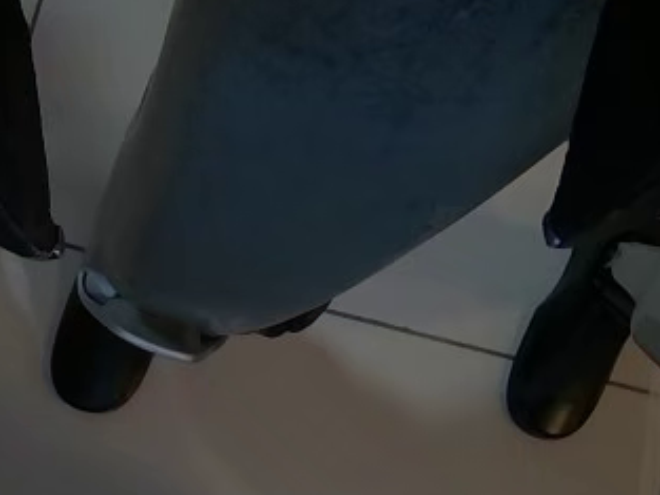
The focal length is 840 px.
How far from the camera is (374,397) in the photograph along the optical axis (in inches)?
24.14

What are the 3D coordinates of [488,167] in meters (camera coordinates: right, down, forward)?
(0.024, -0.012, 0.136)

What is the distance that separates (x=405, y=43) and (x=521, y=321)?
0.566 metres

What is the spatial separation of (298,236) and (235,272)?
1.21 inches

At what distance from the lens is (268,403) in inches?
23.44

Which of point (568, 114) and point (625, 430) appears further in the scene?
point (625, 430)

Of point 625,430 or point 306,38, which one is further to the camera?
point 625,430

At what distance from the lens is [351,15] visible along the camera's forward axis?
109 mm

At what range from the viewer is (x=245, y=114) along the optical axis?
0.134 m

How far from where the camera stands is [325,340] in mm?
616

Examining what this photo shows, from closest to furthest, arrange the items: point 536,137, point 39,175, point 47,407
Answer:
point 39,175 → point 536,137 → point 47,407

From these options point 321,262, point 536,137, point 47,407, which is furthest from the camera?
point 47,407

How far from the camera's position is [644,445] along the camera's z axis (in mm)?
647

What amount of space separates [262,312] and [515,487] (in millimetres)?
462

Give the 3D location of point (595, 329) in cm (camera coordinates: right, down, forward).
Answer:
(19.0, 6.1, 62.3)

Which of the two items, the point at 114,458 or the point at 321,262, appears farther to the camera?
the point at 114,458

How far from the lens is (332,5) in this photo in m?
0.108

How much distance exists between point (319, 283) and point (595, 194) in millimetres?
89

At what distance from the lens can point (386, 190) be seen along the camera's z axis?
0.142m

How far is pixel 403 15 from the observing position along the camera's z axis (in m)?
0.107

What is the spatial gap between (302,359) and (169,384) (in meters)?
0.099

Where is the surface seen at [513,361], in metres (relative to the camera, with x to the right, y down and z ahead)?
(0.137, 0.087, 0.644)

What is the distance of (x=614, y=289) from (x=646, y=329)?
15.6cm
